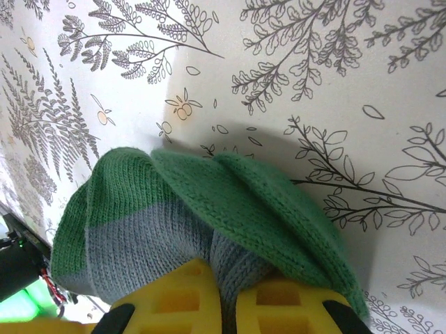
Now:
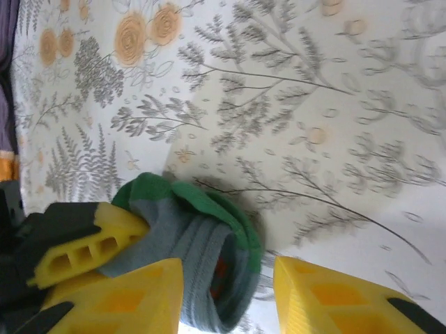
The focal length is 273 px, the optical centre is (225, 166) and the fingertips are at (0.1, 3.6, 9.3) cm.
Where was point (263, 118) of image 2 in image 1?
[360, 27]
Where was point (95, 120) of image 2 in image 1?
[37, 43]
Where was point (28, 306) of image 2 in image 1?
out of view
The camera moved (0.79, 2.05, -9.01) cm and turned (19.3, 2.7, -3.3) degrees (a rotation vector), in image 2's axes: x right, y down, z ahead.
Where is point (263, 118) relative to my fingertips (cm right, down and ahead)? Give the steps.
Same point in image 1: (360, 27)
Lens distortion: small
Corrected for the turn = (360, 27) rotated by (-19.3, -2.7, 3.3) degrees = (337, 137)
Parallax in x = 337 - 263 = 74 px
Pixels from centre = 337 - 225 = 112 px
Depth = (focal length · move right - pixels from centre · move ahead) / parallax = (273 · 0.79 - 112 · (-9.01)) / 74 = (215.67 - (-1009.12)) / 74 = 1224.79 / 74 = 16.6 cm
Right of the camera = (x - centre x) · depth / focal length = (263 - 225) · 16.6 / 273 = 2.3 cm
Down from the camera = (y - centre y) · depth / focal length = (118 - 166) · 16.6 / 273 = -2.9 cm
From the fingertips = (right, down, depth) - fingertips = (2.3, -2.9, 16.6) - (0.1, 3.6, 9.3) = (2.2, -6.5, 7.3) cm
If I closed now, would that point be between the fingertips? no
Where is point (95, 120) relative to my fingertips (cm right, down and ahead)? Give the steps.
Same point in image 1: (37, 43)
Lens distortion: small
Corrected for the turn = (37, 43) rotated by (-19.3, -2.7, 3.3) degrees = (41, 130)
Parallax in x = 41 - 95 = -54 px
Pixels from centre = 41 - 225 = -184 px
Depth = (focal length · move right - pixels from centre · move ahead) / parallax = (273 · 0.79 - (-184) · (-9.01)) / (-54) = (215.67 - 1657.84) / (-54) = -1442.17 / (-54) = 26.7 cm
Right of the camera = (x - centre x) · depth / focal length = (95 - 225) · 26.7 / 273 = -12.7 cm
Down from the camera = (y - centre y) · depth / focal length = (120 - 166) · 26.7 / 273 = -4.5 cm
From the fingertips = (right, down, depth) - fingertips = (-12.7, -4.5, 26.7) - (0.1, 3.6, 9.3) = (-12.8, -8.1, 17.4) cm
If I closed now, would that point be between the fingertips? no
